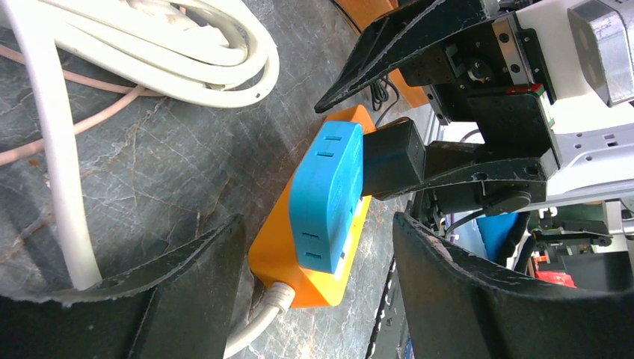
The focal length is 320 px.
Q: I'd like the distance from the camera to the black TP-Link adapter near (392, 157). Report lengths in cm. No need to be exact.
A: roughly 17 centimeters
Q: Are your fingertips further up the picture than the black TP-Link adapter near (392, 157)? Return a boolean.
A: false
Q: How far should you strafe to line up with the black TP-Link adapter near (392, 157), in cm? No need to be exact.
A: right by 4 centimeters
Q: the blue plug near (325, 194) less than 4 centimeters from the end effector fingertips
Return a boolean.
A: true
